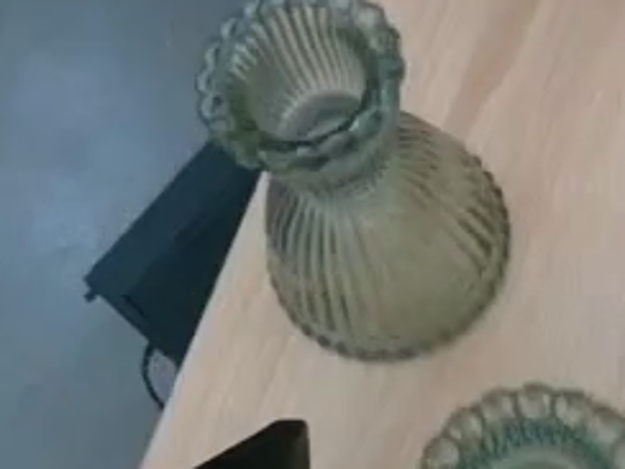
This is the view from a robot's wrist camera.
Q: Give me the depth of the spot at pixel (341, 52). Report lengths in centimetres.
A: 15.8 centimetres
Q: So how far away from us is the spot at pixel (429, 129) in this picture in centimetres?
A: 21.6 centimetres
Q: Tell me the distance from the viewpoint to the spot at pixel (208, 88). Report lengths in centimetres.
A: 15.9 centimetres
